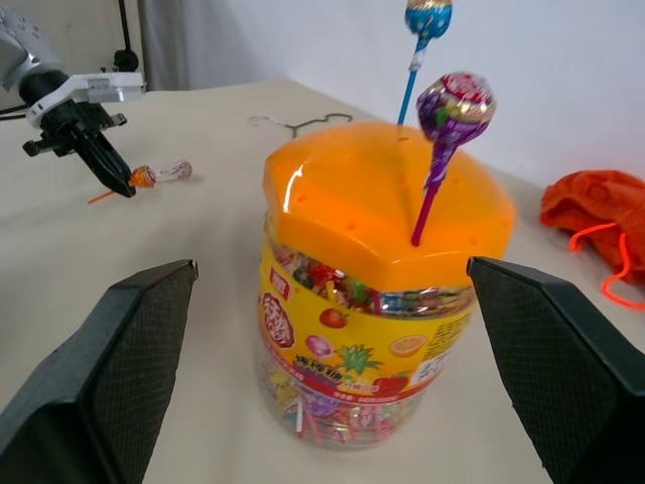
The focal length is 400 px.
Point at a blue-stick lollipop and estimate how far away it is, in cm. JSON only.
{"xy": [428, 17], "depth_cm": 21.0}
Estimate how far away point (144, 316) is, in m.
0.07
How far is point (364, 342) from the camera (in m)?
0.21
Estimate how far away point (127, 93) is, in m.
0.38
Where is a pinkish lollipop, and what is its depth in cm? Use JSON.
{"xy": [458, 106], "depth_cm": 13.1}
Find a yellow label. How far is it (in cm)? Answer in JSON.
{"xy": [350, 355], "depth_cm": 22.4}
